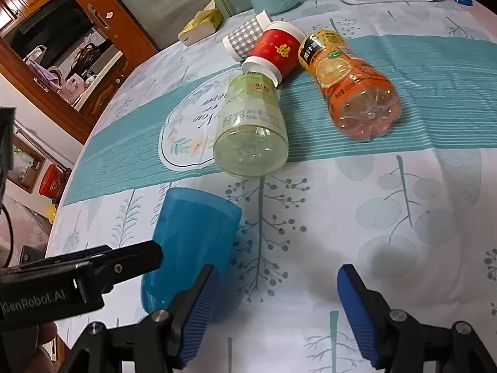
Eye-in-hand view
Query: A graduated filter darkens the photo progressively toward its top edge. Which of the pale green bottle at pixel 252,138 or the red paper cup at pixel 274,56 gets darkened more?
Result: the red paper cup
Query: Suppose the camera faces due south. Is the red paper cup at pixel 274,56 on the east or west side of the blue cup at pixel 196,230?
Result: west
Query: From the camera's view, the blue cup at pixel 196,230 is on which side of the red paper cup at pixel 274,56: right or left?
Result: left
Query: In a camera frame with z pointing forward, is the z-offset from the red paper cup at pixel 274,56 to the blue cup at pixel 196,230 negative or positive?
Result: negative
